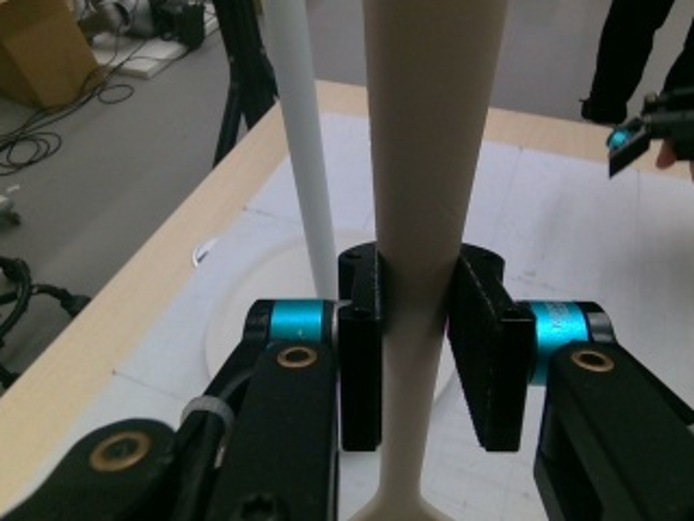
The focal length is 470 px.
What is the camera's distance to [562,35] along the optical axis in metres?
2.175

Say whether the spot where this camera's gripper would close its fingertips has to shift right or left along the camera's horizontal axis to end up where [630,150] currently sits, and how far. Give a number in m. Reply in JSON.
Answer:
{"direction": "right", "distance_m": 0.205}

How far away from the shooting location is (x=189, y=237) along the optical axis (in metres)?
0.497

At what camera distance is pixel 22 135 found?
1.814 m

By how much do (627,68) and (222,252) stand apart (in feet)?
4.484

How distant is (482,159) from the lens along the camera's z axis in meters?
0.535

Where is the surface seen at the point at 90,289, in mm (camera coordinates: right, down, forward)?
(-686, 78, 1284)

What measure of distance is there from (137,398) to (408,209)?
34.9cm

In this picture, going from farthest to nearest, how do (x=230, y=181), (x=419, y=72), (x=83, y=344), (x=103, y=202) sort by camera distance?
(x=103, y=202) > (x=230, y=181) > (x=83, y=344) > (x=419, y=72)

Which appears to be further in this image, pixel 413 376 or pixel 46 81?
pixel 46 81

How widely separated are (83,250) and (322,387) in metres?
1.524

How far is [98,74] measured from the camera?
2.008m

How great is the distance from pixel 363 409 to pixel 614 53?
1555mm

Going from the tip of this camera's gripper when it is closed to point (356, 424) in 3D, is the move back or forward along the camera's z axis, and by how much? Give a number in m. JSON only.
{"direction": "back", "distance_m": 0.030}

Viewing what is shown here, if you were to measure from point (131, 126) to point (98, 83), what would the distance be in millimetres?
386

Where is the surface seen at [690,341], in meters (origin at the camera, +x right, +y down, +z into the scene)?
(0.277, 0.066, 0.363)

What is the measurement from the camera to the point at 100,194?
155.2 centimetres

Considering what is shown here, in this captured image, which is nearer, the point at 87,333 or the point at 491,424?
the point at 491,424

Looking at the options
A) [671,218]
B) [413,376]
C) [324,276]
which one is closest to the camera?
[413,376]

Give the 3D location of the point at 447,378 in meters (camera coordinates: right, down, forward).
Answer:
(0.075, 0.088, 0.346)

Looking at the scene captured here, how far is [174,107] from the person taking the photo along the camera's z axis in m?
1.894

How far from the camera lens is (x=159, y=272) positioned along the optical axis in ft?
1.521

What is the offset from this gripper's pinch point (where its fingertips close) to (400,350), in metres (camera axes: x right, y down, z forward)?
(-0.003, 0.016, 0.004)

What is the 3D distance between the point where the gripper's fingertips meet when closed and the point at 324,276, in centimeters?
22.1

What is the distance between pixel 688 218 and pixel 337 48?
2.068 m

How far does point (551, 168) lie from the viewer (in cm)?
51.8

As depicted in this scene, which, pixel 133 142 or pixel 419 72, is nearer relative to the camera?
pixel 419 72
